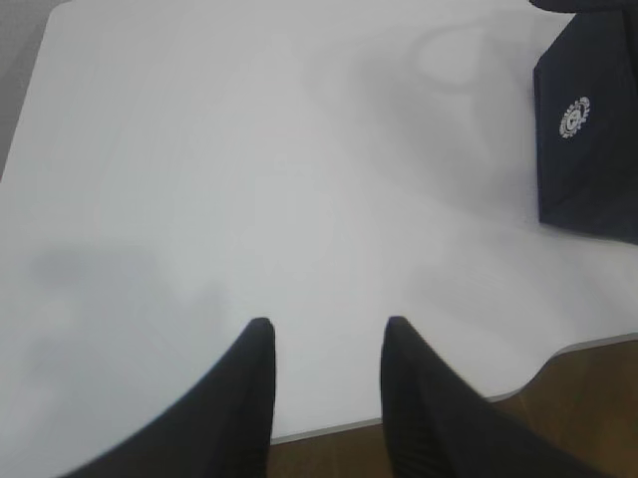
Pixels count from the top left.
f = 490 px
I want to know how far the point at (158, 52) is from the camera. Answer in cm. 59.9 cm
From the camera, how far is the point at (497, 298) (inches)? 14.8 in
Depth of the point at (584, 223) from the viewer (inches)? 15.4 in
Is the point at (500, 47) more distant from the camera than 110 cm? no
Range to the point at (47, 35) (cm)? 63.2 cm
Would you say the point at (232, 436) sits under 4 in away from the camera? yes
